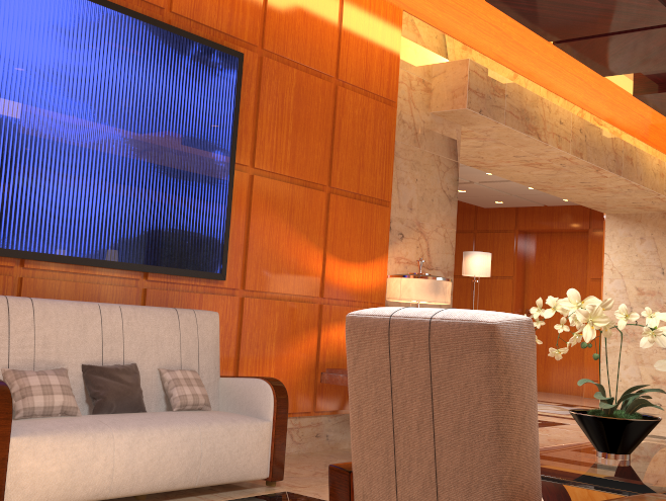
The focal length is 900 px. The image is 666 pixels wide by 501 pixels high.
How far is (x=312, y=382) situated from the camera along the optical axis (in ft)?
20.7

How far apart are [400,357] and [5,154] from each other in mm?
3074

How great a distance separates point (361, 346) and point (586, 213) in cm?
1304

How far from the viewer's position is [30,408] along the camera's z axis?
4.03 m

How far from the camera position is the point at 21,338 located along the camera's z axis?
422cm

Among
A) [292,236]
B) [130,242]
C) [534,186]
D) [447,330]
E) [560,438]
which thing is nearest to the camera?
[447,330]

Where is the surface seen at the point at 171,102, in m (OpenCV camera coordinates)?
(-0.95, -0.87, 5.22)

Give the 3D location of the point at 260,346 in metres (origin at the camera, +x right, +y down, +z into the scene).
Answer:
(-0.48, 0.63, 5.90)

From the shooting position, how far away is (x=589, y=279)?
14369 mm

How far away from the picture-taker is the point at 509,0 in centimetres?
635

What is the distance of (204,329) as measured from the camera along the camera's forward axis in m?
5.13

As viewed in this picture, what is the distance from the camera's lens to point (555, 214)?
14.8 m

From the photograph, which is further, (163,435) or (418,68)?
(418,68)

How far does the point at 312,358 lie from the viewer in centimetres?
631

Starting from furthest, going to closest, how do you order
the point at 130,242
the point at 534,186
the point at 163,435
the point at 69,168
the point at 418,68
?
the point at 534,186
the point at 418,68
the point at 130,242
the point at 69,168
the point at 163,435

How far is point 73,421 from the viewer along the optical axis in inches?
160

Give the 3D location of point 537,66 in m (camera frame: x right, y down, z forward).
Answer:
(2.09, -1.88, 9.10)

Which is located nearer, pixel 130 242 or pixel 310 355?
pixel 130 242

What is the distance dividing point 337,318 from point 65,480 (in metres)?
2.94

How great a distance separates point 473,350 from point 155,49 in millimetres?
3836

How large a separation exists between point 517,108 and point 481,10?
1.00m

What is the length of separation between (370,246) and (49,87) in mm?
2962
